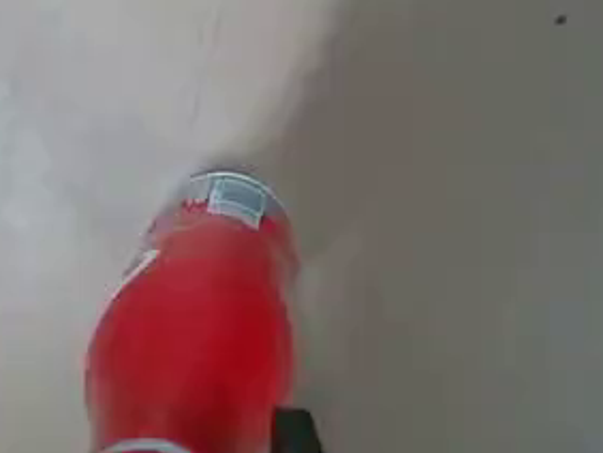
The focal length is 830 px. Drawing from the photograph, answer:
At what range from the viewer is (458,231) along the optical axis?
0.310m

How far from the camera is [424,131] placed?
0.984 ft

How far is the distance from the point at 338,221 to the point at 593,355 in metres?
0.105

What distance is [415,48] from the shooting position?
0.292m

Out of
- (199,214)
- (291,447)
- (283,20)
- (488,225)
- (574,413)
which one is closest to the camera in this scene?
(291,447)

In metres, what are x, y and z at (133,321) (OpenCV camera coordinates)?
(-0.039, 0.022, 0.192)

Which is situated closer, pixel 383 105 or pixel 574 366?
pixel 383 105

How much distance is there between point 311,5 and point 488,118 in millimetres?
73

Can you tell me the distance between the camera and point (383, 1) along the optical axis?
287mm

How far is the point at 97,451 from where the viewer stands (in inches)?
6.25

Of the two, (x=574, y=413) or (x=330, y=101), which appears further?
(x=574, y=413)

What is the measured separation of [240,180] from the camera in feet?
0.976

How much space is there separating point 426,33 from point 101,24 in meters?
0.114

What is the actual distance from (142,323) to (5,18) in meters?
0.156

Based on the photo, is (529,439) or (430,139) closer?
(430,139)

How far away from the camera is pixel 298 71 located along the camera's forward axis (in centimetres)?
29.4

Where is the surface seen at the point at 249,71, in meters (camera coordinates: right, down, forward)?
(-0.019, -0.055, 0.294)

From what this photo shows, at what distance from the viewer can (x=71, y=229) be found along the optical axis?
0.311 metres

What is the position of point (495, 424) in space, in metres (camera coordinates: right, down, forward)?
(0.071, 0.074, 0.332)

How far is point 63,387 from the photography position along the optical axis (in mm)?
330

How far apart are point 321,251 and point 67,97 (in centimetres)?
11.0

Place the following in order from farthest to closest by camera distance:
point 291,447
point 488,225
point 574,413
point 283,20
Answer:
point 574,413 > point 488,225 > point 283,20 > point 291,447

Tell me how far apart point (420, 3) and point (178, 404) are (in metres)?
0.178
